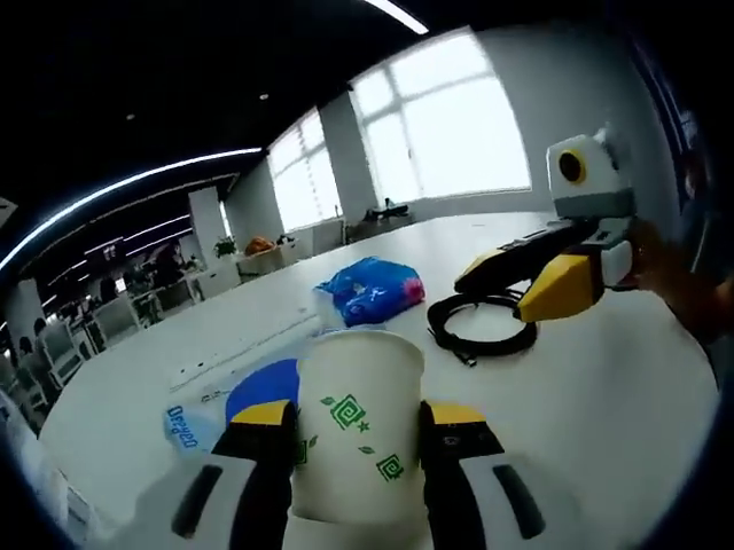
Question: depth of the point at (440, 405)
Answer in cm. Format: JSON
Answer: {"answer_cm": 9.6}

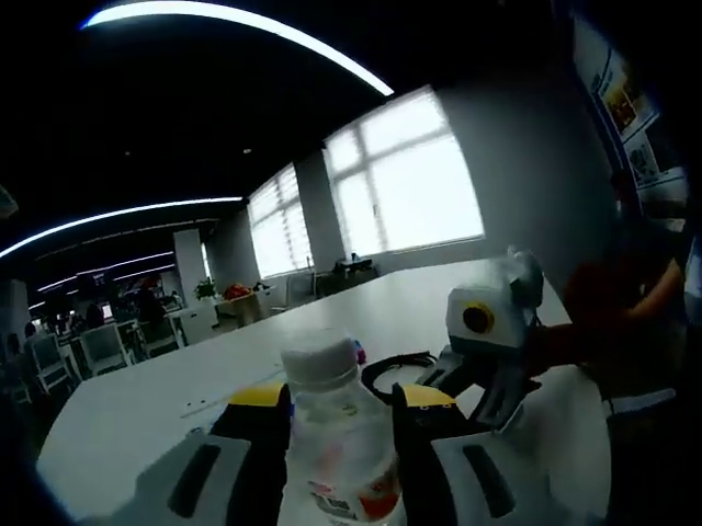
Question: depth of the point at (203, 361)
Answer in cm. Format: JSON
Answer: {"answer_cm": 58.2}

